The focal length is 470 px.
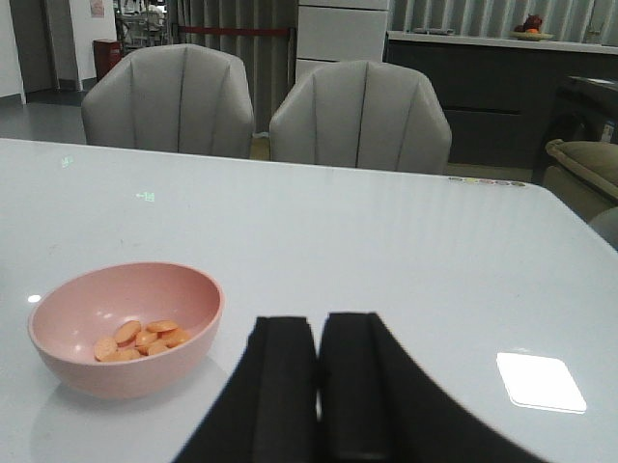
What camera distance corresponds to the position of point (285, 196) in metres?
0.769

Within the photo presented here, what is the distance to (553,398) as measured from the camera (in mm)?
381

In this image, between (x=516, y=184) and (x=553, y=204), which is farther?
(x=516, y=184)

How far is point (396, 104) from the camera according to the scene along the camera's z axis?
1.306 m

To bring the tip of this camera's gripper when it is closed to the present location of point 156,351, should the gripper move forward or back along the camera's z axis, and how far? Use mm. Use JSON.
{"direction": "forward", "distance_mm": 263}

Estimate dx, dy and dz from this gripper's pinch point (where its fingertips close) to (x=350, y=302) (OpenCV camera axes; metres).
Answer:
(0.043, 0.053, 0.373)

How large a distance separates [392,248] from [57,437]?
422mm

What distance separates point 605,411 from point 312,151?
3.454 feet

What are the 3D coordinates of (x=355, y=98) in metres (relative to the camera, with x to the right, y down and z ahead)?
(0.142, -0.344, 1.346)

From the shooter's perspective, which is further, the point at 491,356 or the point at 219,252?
the point at 219,252

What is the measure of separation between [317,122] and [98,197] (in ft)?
2.447

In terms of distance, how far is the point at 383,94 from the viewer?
1.325 meters

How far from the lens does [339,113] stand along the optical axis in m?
1.337

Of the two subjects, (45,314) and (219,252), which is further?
(219,252)

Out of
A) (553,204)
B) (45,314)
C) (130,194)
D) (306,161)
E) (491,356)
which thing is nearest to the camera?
(45,314)

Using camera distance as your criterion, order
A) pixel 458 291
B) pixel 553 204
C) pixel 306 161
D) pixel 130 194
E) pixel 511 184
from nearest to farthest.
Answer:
pixel 458 291, pixel 130 194, pixel 553 204, pixel 511 184, pixel 306 161

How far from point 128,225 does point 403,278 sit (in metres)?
0.359

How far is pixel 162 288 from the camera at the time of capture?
1.377 ft

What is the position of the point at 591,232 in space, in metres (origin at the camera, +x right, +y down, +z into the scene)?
(0.425, 0.019, 0.714)

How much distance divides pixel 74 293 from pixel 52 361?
0.083 m

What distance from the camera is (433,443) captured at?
0.068 meters

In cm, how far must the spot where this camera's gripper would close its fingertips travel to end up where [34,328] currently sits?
29.2

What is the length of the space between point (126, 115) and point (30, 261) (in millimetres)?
963

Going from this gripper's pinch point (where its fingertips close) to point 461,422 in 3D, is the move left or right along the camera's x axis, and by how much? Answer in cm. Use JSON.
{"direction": "right", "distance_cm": 2.1}

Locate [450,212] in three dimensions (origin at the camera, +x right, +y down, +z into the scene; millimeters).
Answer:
(229, -12, 755)

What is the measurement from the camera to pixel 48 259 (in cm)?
52.9

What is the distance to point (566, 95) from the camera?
206.2cm
